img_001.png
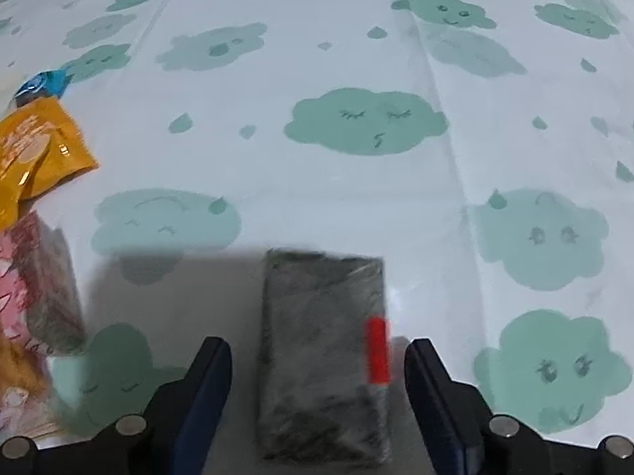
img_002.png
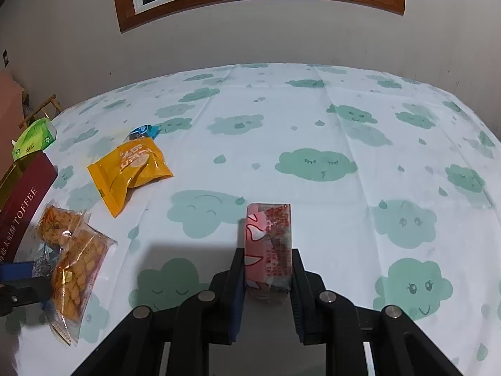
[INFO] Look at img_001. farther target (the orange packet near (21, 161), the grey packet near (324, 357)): The orange packet
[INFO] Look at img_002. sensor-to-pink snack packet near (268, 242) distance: 10.5 cm
